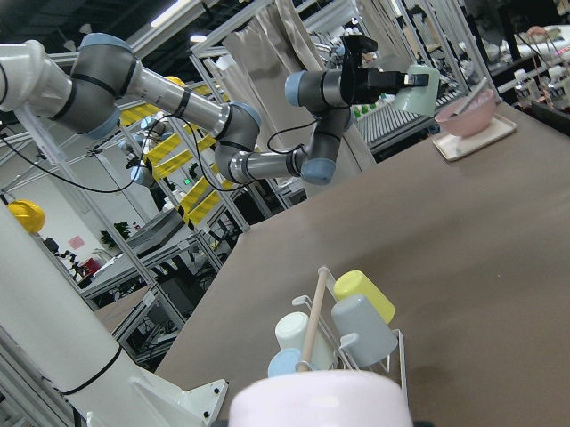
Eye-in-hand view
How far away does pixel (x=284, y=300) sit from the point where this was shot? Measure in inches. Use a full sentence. The distance from the camera to pixel (x=284, y=300) is 42.9 in.
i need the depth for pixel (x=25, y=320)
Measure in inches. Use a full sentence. The range from the camera to pixel (x=25, y=320) is 26.4 in.
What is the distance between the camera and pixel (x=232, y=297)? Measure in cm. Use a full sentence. Seen from the camera, pixel (x=232, y=297) lies at a depth of 130.2 cm.
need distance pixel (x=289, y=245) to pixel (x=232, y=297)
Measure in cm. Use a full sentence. The distance separating pixel (x=289, y=245) and pixel (x=232, y=297) is roughly 26.9 cm.
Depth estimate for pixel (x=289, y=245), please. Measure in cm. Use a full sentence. From the lens, pixel (x=289, y=245) is about 143.4 cm away.
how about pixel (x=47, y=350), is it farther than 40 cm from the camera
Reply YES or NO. YES
